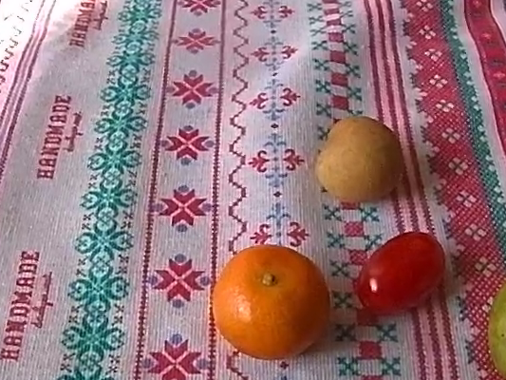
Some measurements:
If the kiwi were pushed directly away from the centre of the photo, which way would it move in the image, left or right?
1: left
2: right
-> 2
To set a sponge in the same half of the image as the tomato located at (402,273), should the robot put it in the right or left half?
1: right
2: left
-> 1
